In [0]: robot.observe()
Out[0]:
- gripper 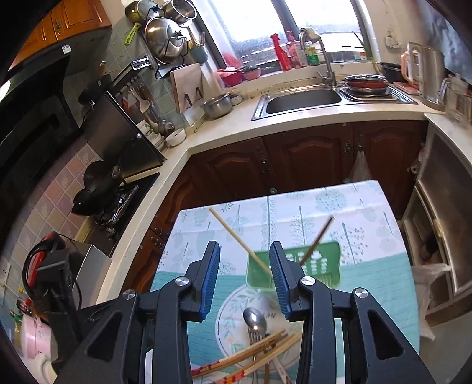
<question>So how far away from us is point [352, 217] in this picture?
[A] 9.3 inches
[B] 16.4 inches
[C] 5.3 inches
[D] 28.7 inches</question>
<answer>B</answer>
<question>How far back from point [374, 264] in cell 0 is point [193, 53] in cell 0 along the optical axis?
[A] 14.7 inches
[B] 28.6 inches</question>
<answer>B</answer>
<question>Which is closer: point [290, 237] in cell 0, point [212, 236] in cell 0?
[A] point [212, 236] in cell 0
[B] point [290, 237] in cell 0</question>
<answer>B</answer>
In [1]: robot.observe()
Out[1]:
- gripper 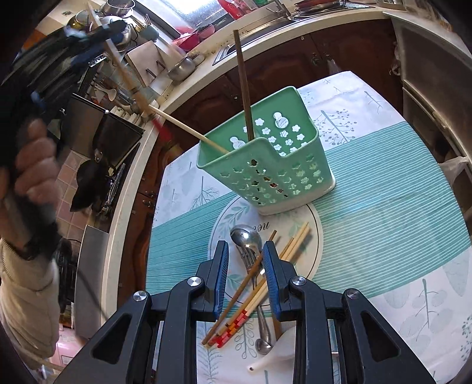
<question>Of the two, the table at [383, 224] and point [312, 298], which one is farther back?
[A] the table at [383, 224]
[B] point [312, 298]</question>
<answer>A</answer>
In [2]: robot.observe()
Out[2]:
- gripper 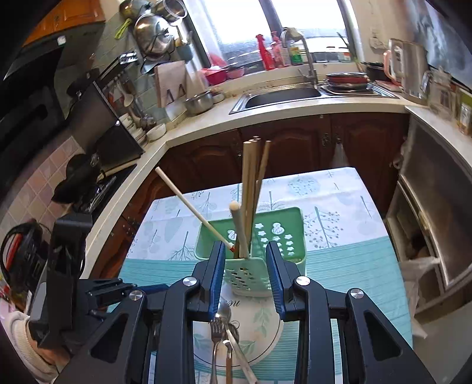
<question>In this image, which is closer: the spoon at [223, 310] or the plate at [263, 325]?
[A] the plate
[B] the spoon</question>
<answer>A</answer>
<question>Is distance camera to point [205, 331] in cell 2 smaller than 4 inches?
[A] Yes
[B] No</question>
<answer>B</answer>
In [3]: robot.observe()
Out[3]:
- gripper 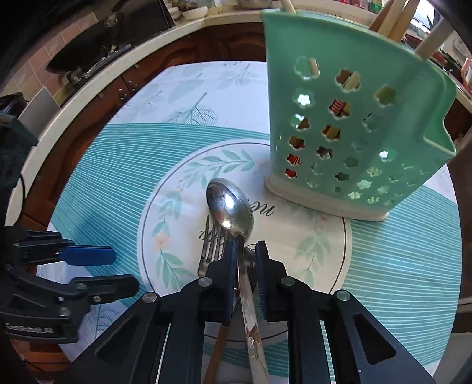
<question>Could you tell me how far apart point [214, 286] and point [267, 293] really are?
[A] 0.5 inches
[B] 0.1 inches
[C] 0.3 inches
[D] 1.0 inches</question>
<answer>D</answer>
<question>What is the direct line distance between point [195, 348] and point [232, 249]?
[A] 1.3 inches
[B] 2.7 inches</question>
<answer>B</answer>
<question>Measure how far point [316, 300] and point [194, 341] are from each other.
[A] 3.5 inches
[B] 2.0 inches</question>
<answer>B</answer>
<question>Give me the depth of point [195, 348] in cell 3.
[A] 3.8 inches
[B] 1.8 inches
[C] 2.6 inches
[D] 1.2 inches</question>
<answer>B</answer>
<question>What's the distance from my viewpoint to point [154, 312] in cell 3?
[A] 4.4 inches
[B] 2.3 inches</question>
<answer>B</answer>
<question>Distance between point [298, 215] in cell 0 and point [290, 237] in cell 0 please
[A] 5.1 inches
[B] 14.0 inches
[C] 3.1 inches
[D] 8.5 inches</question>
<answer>C</answer>
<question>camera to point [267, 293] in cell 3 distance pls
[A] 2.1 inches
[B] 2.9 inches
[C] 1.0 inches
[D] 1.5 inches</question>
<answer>B</answer>
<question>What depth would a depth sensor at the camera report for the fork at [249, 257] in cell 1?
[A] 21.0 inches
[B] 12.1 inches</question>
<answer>B</answer>
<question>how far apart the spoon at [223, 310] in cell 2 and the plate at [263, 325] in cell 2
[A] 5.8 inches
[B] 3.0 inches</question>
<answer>B</answer>
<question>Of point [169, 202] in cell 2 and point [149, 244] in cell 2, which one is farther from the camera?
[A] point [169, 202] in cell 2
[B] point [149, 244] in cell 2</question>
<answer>A</answer>
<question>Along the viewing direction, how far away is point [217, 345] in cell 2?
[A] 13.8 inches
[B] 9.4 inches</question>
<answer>B</answer>
